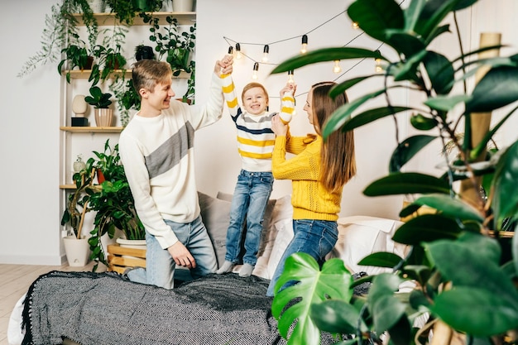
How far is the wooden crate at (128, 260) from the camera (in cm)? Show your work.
Edges: (107, 257), (145, 257)
True size ≈ 28.5 cm
Size in pixels = 145 - 107 = 38 px
Focal length ≈ 490 px
Distance from the camera = focal length × true size / size in pixels = 490 × 28.5 / 38 = 367.5 cm
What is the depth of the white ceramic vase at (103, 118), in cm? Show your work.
Edges: (103, 108), (103, 127)
True size ≈ 19.2 cm
Size in pixels = 127 - 108 = 19 px
Distance from the camera = focal length × true size / size in pixels = 490 × 19.2 / 19 = 495.2 cm
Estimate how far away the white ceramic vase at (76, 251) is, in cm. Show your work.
Edges: (73, 235), (73, 267)
True size ≈ 31.0 cm
Size in pixels = 267 - 235 = 32 px
Distance from the camera = focal length × true size / size in pixels = 490 × 31.0 / 32 = 474.7 cm
